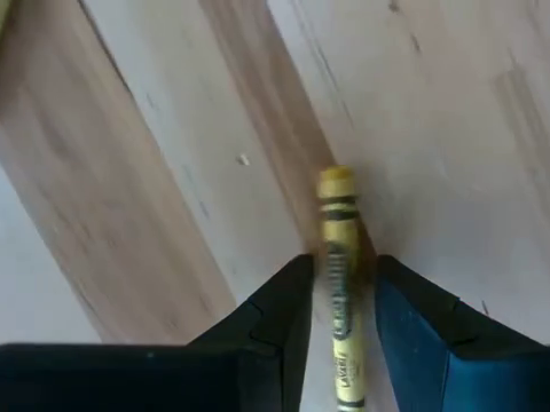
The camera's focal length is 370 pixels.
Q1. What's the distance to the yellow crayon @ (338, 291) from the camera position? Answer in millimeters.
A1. 99 mm

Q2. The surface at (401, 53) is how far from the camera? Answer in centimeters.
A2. 9.4 cm

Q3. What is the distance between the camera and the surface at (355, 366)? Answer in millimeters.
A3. 102 mm

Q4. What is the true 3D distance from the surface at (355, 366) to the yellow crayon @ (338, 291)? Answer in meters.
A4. 0.023 m

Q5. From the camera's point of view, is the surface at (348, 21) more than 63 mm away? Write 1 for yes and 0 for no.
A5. 1

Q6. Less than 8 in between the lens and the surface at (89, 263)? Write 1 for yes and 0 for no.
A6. 1

